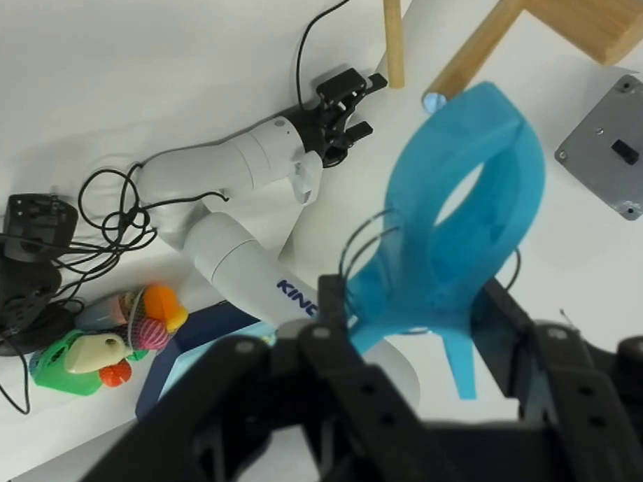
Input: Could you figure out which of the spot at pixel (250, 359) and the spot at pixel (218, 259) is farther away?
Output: the spot at pixel (218, 259)
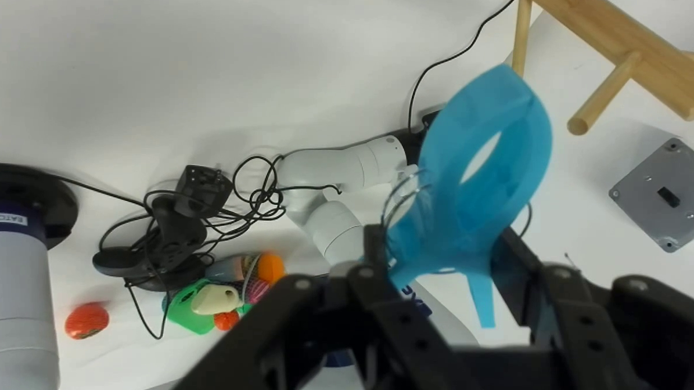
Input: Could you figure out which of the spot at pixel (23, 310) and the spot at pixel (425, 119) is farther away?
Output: the spot at pixel (425, 119)
